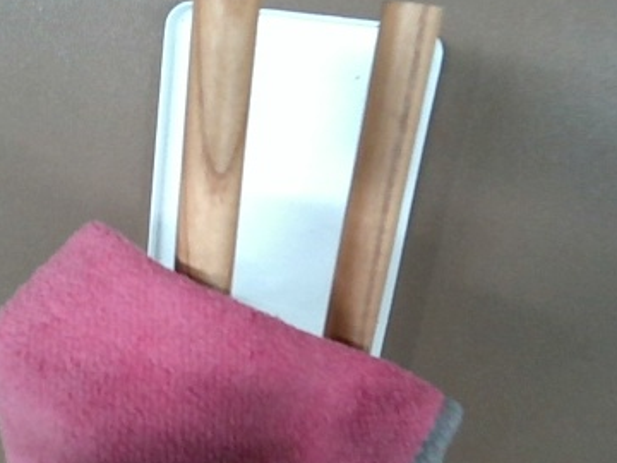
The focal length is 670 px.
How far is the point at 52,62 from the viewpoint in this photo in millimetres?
265

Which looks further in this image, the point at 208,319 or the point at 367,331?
the point at 367,331

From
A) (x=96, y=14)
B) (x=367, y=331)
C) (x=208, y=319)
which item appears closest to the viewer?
(x=208, y=319)

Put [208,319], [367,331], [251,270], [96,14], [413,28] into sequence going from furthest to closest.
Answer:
[251,270] > [96,14] > [367,331] > [413,28] > [208,319]

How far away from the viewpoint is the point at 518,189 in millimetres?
284

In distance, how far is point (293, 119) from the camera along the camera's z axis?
0.269 m

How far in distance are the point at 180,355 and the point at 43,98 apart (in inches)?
6.69

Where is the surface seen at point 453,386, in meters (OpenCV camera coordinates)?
(0.065, 0.071, 0.306)

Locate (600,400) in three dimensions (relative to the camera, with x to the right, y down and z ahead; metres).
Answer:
(0.129, 0.076, 0.309)

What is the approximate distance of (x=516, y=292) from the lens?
0.295 metres

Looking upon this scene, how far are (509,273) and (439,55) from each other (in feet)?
0.313

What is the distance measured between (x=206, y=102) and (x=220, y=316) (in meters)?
0.047

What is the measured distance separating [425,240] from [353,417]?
0.135 meters

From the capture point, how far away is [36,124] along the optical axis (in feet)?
0.889

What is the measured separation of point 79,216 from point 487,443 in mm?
213

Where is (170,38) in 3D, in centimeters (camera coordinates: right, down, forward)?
(-5.4, -7.5, 26.0)

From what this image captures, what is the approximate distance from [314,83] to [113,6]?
84 millimetres

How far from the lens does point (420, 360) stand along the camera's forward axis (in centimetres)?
30.2

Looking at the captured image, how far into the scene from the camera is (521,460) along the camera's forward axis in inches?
12.44

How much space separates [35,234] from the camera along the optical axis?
283mm

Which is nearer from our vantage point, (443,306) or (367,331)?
(367,331)

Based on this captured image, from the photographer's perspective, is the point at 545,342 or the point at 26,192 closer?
the point at 26,192

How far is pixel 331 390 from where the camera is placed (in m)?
0.163
